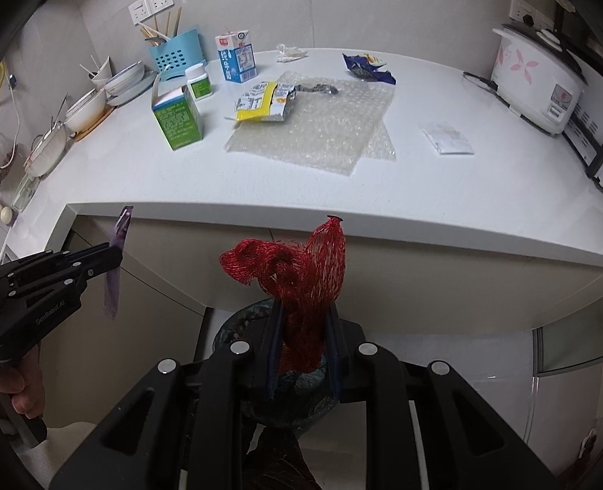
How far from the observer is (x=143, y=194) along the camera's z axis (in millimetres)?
247

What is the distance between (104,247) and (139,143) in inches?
10.68

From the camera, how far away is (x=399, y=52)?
42.8 centimetres

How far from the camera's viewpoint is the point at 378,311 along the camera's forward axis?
514 millimetres

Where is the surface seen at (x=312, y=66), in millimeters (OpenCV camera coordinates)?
(20, -368, 392)

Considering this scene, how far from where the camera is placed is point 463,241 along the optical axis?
201 mm

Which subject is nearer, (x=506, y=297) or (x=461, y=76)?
(x=506, y=297)

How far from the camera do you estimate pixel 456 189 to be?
205 mm

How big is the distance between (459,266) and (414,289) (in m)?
0.111

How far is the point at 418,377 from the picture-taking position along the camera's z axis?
0.065m

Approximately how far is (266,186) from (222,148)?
97mm

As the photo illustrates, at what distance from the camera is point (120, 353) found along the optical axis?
456 millimetres

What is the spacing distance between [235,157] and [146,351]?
0.664m

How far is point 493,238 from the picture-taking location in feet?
0.609

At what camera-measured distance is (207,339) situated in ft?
3.038

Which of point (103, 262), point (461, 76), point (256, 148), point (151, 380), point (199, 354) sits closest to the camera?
point (151, 380)

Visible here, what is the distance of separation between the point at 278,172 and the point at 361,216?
0.095 m

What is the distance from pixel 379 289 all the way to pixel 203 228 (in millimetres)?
304

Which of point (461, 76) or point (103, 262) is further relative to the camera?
point (461, 76)

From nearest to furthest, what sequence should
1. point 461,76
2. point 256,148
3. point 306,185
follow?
point 306,185, point 256,148, point 461,76

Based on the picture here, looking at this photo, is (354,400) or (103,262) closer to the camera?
(354,400)

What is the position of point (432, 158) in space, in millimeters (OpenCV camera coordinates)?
(148, -98, 228)

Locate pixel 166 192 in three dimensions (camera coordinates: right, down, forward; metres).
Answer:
(-0.157, -0.061, 0.241)
